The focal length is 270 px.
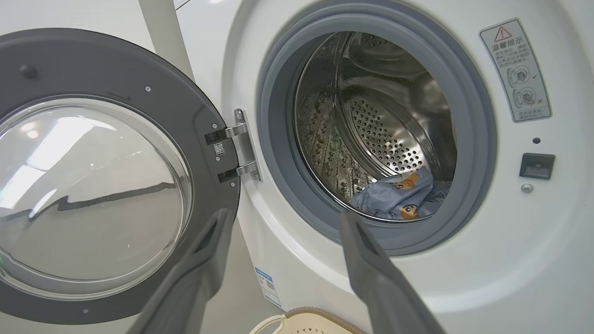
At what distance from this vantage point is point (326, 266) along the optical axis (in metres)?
0.478

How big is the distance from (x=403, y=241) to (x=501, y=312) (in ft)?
0.387

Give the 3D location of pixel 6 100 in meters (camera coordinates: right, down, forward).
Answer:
(-0.369, -0.086, 0.305)

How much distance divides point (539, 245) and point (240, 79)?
1.368ft

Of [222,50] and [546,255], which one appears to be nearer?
[546,255]

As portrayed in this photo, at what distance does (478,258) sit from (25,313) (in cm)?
63.2

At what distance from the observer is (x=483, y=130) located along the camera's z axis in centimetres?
25.0

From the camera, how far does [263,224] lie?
1.766 ft

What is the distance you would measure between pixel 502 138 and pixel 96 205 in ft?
1.684

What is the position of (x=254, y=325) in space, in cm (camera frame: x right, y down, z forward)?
(-10.3, 38.7, 64.2)

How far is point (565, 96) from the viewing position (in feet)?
0.671

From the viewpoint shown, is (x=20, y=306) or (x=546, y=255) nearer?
(x=546, y=255)

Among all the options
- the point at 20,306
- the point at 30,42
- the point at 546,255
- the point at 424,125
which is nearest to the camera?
the point at 546,255

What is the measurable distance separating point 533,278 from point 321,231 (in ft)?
0.887

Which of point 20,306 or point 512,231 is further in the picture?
point 20,306

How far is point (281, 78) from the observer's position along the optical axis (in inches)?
15.53

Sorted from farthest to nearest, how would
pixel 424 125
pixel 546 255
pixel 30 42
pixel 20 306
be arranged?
pixel 424 125
pixel 20 306
pixel 30 42
pixel 546 255

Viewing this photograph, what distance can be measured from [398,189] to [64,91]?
20.73 inches

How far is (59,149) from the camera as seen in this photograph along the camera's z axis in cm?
34.5

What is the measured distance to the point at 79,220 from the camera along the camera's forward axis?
1.254ft

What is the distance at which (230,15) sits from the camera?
358 mm

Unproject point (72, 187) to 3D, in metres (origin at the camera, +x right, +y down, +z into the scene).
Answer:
(-0.327, 0.029, 0.364)

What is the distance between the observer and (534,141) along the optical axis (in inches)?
9.08
